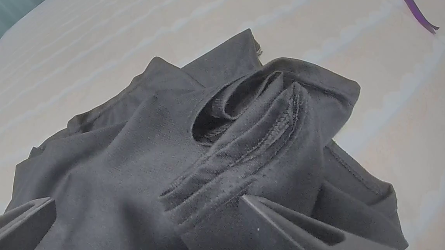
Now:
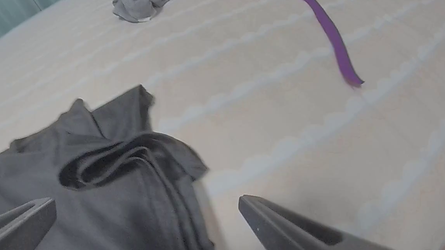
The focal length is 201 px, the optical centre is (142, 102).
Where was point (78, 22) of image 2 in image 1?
out of view
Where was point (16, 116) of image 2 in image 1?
[60, 94]
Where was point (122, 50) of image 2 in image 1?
[185, 7]
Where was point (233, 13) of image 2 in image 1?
out of view
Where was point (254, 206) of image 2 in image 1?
on the gripper
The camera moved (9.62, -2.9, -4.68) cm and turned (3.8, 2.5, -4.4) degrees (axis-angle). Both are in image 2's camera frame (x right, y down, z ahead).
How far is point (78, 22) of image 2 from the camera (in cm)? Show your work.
Same point in image 1: out of view, so can't triangulate
Estimated depth ≈ 58.1 cm
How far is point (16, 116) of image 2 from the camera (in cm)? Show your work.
Same point in image 1: (60, 94)
Lens distortion: too large to triangulate
Estimated depth ≈ 34.1 cm
